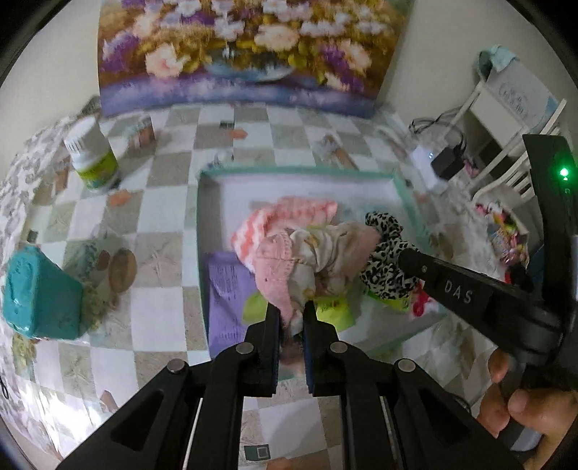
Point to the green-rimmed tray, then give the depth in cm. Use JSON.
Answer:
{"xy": [289, 175], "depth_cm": 27.7}

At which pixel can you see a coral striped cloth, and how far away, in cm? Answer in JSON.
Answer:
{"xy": [289, 213], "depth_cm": 21.1}

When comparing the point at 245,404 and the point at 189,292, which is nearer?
the point at 245,404

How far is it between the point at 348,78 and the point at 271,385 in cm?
49.6

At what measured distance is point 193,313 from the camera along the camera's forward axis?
0.200 m

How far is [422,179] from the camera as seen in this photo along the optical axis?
0.386 meters

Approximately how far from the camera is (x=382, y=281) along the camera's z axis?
0.634ft

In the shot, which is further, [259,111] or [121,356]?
[259,111]

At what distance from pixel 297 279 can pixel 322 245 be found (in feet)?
0.084

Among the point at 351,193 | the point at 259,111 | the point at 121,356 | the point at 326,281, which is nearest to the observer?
the point at 326,281

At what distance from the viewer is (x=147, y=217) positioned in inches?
8.94

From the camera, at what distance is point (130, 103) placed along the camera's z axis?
0.280m

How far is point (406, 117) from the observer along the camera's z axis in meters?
0.502

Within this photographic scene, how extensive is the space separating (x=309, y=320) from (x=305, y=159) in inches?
10.91

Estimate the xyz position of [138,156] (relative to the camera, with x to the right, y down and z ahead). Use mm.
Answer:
(-226, -140, 259)

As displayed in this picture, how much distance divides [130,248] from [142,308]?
7.3 cm

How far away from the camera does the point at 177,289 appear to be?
0.676 ft

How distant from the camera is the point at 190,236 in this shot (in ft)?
0.759

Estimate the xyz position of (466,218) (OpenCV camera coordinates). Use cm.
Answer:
(41.4, -7.0, 38.8)

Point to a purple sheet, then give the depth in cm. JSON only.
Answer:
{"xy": [227, 289], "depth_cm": 19.6}
